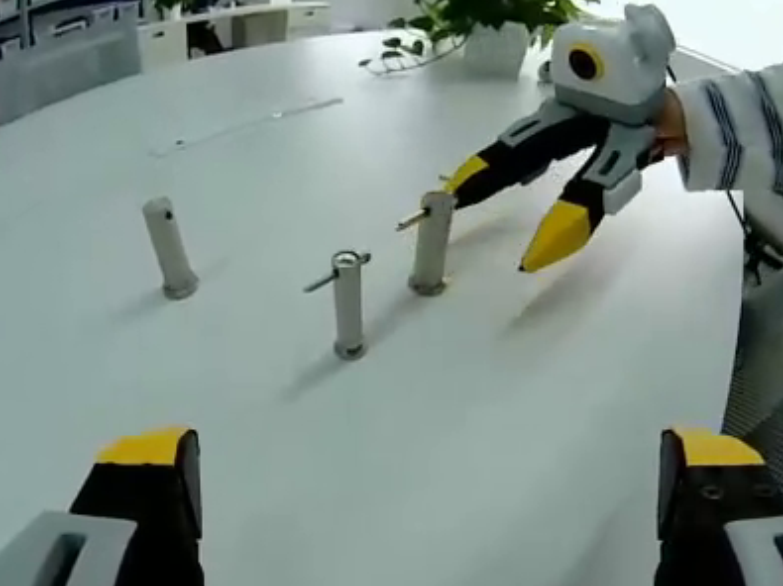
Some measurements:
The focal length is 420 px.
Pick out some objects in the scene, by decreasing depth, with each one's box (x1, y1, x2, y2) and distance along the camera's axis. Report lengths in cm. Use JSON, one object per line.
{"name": "white desk", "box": [139, 2, 331, 71], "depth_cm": 213.1}
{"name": "gray metal cylinder", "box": [408, 190, 456, 297], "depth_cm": 26.4}
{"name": "gray metal cylinder", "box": [143, 196, 198, 299], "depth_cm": 23.7}
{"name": "gray metal cylinder", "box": [331, 251, 367, 360], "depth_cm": 21.7}

